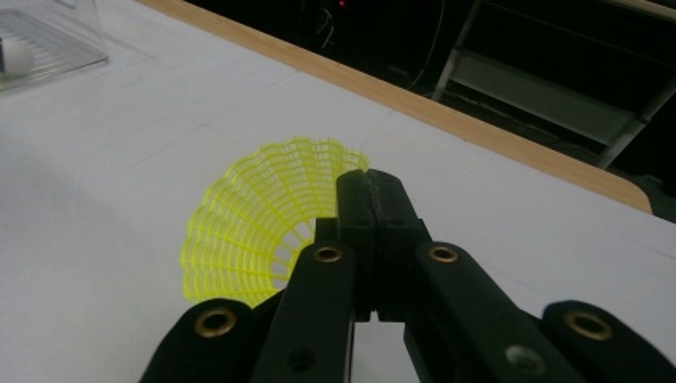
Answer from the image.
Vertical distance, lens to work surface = 175 mm.
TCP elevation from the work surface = 96 mm.
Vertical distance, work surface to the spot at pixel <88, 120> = 0 mm.
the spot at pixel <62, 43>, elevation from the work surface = 24 mm.
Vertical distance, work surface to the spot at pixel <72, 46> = 21 mm.
